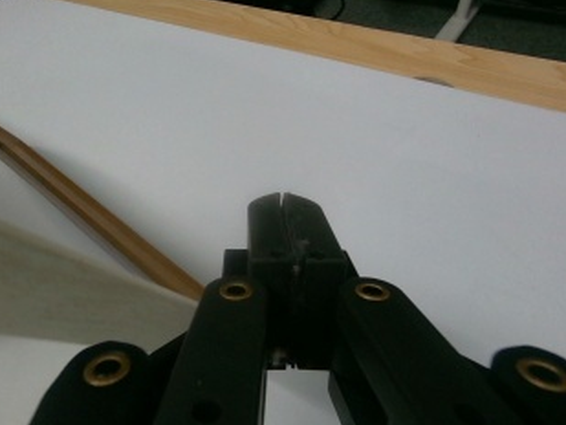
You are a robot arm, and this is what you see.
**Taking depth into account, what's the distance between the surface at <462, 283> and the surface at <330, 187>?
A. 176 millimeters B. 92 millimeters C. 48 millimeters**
B

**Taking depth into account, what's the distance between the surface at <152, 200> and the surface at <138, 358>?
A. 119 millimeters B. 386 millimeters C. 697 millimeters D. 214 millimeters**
D

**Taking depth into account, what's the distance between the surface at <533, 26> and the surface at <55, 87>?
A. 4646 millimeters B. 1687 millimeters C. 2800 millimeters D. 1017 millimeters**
B

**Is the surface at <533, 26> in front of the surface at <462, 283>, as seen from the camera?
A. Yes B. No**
B

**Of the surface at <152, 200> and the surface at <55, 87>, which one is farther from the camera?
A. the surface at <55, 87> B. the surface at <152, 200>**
A

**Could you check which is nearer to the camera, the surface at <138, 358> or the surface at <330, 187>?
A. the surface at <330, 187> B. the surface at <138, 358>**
B

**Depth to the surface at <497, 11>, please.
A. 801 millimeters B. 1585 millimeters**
B

